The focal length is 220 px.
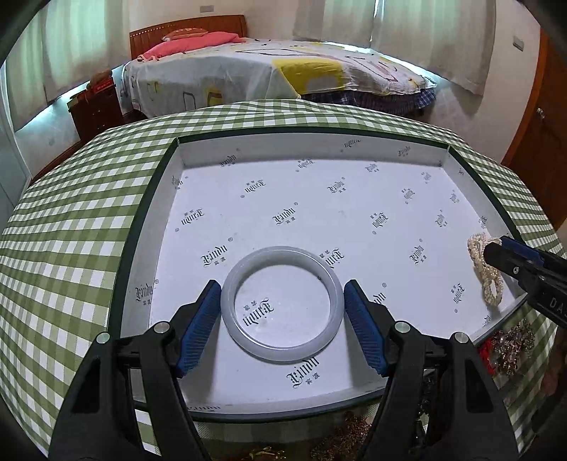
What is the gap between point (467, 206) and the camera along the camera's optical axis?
189 mm

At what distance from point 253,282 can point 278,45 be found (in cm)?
115.2

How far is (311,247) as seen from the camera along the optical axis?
0.148 m

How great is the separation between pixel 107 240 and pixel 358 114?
45.4cm

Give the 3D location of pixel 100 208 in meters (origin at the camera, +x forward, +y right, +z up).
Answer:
(0.167, -0.190, 0.021)

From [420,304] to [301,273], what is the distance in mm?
86

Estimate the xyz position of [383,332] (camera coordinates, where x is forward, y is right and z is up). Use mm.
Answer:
(70, 38, -39)

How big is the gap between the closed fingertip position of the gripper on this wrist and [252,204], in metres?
0.072

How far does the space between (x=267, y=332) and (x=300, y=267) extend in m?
0.046

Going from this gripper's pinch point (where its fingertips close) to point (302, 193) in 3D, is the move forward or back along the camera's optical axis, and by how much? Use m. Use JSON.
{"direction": "forward", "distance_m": 0.052}

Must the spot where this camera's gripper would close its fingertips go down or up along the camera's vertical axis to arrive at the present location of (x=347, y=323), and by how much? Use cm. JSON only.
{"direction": "down", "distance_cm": 2.0}

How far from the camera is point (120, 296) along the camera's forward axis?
0.087m

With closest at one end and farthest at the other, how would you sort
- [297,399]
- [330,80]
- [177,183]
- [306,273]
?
[297,399], [306,273], [177,183], [330,80]

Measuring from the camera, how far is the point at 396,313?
11.8 centimetres

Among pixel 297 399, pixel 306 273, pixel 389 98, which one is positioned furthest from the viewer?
pixel 389 98

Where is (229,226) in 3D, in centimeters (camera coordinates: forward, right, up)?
(15.7, -4.0, 0.2)

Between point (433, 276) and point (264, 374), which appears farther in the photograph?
point (433, 276)

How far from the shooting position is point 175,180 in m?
0.179

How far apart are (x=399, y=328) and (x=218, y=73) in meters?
0.610

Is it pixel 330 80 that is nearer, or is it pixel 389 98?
pixel 330 80

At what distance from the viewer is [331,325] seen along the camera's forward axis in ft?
0.360

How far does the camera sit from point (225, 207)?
0.553 feet

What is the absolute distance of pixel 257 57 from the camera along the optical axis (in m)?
0.373

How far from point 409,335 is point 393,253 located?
0.091 metres

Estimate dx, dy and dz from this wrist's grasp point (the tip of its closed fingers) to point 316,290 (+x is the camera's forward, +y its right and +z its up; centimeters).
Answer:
(-0.3, 2.0, -0.2)

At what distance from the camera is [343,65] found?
1.439 feet

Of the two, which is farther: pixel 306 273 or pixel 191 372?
pixel 306 273
